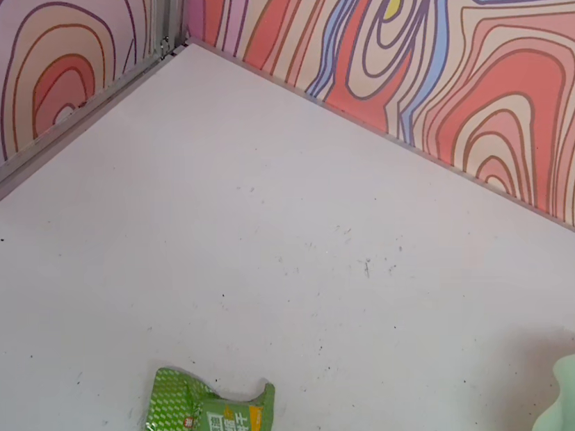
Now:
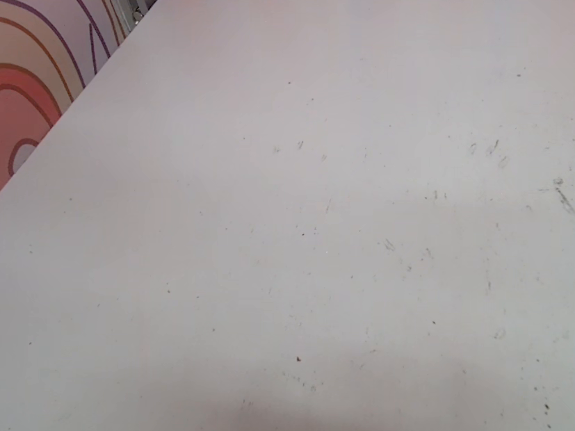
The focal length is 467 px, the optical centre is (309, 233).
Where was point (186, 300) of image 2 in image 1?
[173, 249]
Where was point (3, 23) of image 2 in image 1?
[88, 30]
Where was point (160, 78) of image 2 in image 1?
[179, 110]
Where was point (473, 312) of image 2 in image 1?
[306, 303]
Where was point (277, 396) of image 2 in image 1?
[208, 307]
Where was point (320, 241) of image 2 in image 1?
[248, 245]
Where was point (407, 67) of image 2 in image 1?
[322, 168]
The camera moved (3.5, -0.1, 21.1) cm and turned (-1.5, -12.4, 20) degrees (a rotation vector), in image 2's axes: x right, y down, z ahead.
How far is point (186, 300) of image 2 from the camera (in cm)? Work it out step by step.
In image 1: (173, 249)
Lens distortion: small
With the camera's turn undone = (173, 249) rotated by (1.5, 12.4, -20) degrees = (287, 263)
Parallax in x = 287 - 186 = 101 px
Pixels from centre = 287 - 309 = -22 px
Depth = (focal length * move right - pixels from centre * move ahead) / parallax = (467 * 3.5 - (-22) * 21.1) / 101 = (1634.5 - (-464.2)) / 101 = 2098.7 / 101 = 20.8 cm
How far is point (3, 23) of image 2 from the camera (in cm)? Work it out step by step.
In image 1: (88, 30)
Lens distortion: small, but non-square pixels can throw off triangulation
Depth by eye: about 33.7 cm
